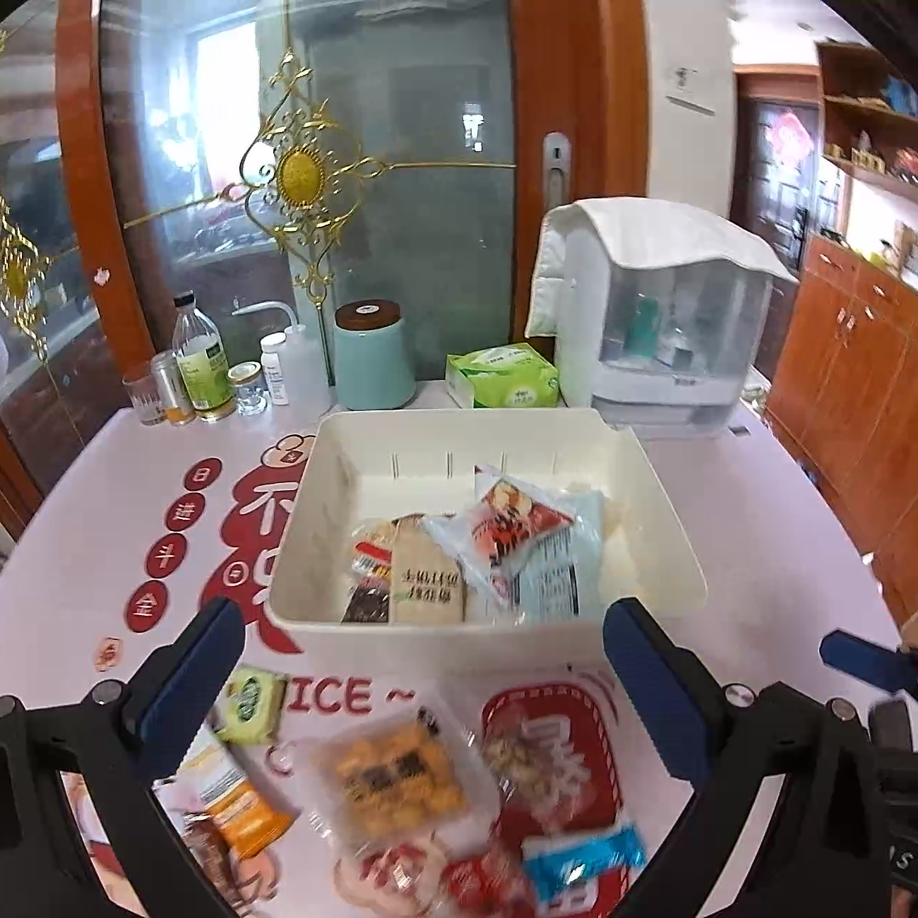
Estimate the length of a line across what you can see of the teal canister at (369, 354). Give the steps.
Actual size ≈ 9.7 cm
Opposite edges: (334, 358), (408, 351)
Size in the image = sqrt((408 - 334)^2 + (358 - 351)^2) = 74 px
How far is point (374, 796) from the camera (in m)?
0.21
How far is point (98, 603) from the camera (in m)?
0.36
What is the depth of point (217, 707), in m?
0.29
